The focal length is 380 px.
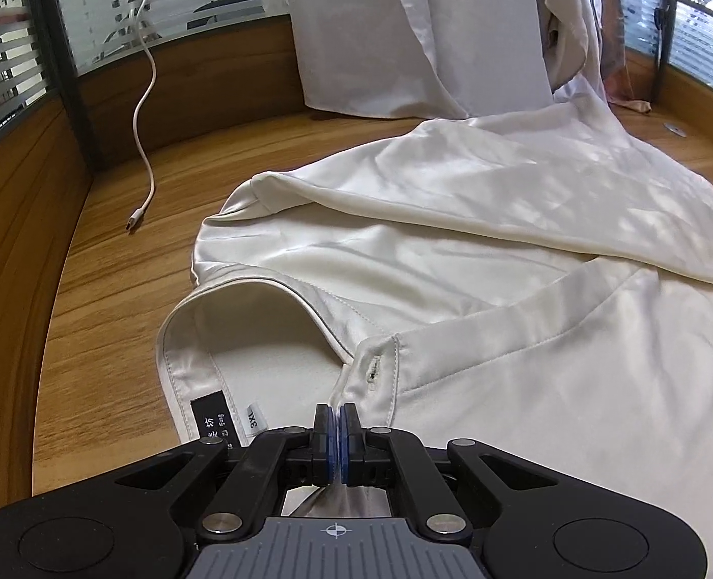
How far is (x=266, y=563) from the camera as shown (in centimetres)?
4.6

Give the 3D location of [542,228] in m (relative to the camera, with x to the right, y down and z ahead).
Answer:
(0.132, -0.045, 0.247)

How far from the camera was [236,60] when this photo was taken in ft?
1.24

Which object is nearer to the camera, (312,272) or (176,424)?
(176,424)

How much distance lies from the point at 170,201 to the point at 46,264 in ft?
0.41

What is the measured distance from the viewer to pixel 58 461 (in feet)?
0.46

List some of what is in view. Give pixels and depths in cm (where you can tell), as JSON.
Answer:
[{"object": "wooden table", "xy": [101, 324], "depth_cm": 20.7}, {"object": "white cable", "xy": [136, 121]}, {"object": "cream satin shirt", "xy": [468, 283], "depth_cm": 22.0}]

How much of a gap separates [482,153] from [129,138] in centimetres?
39.3

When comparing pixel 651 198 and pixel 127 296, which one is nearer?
pixel 127 296

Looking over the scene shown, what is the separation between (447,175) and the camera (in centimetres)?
29.5

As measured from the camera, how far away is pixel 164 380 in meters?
0.17

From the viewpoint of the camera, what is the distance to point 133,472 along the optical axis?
6.7cm

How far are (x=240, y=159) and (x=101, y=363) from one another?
246 millimetres

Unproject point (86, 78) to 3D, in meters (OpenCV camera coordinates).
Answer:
(-0.297, -0.249, 0.302)

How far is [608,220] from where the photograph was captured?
0.27 m

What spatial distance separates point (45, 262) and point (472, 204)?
0.33 meters

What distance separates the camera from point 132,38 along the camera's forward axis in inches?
11.96

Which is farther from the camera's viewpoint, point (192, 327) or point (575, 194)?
point (575, 194)
